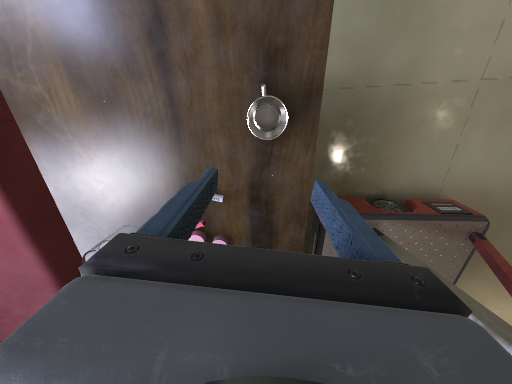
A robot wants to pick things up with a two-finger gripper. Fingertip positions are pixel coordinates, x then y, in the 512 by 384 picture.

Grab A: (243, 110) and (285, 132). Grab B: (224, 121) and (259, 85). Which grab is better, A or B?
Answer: A

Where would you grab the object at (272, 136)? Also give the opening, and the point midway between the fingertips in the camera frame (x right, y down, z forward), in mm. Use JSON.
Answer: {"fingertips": [[244, 127], [290, 104]], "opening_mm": 83, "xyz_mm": [18, -123, 312]}

